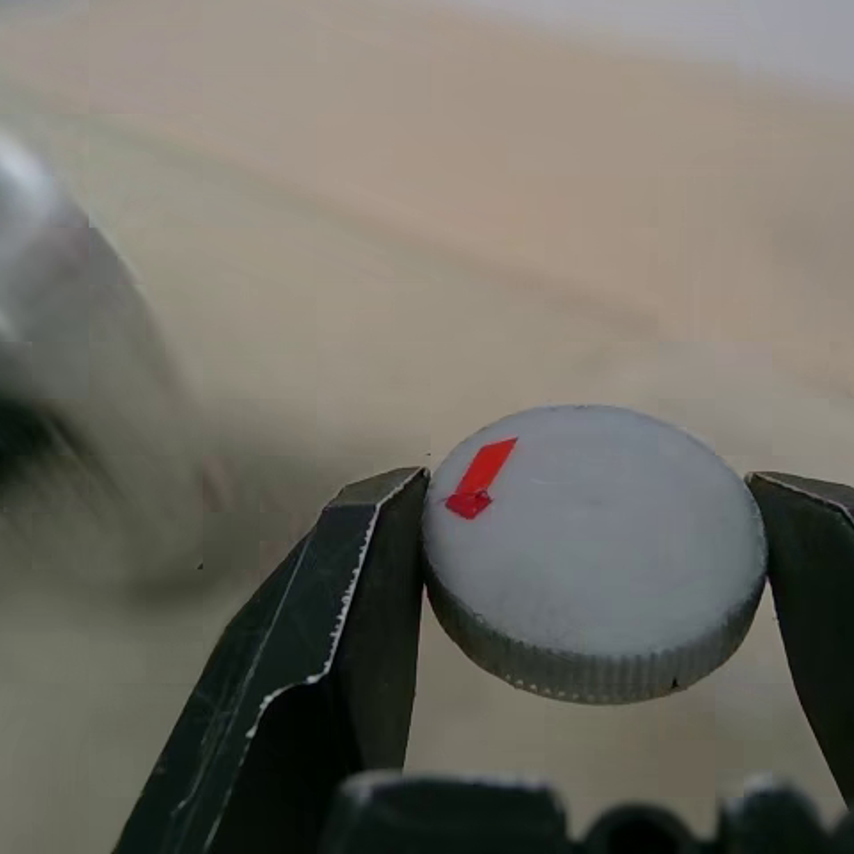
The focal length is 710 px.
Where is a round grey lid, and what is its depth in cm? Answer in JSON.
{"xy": [598, 541], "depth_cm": 8.8}
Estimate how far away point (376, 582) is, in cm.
7.0
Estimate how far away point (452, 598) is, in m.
0.084
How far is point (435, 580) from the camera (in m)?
0.086
